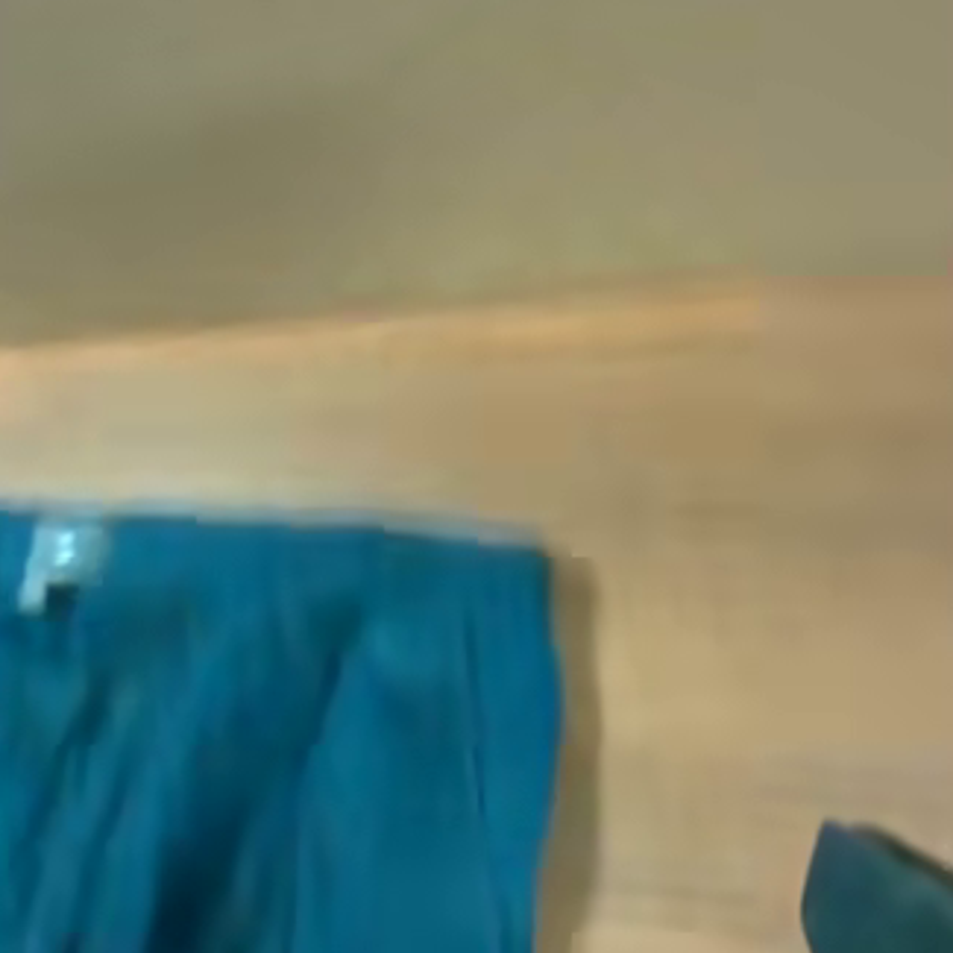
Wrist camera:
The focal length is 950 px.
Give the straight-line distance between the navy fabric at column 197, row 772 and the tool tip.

0.272 m

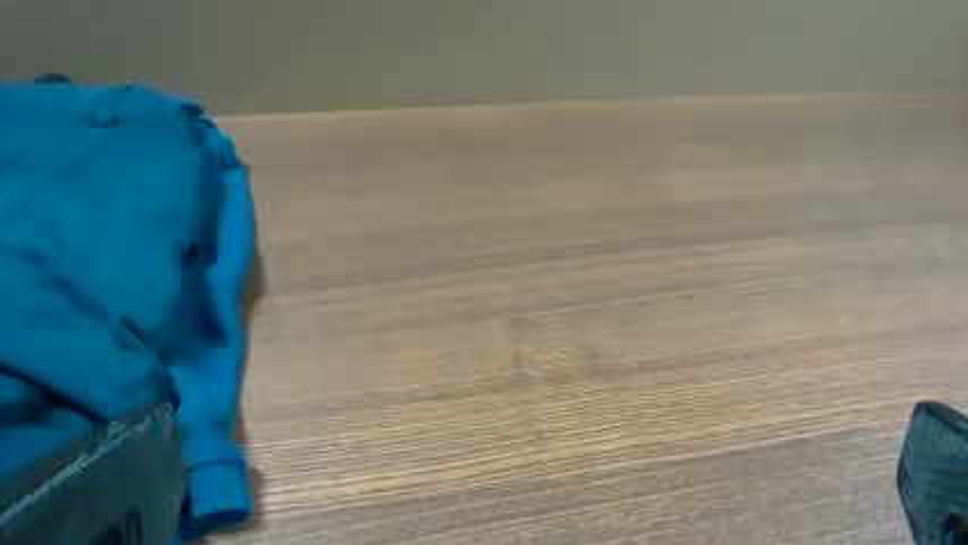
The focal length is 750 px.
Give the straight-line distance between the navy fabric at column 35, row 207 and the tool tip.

0.370 m

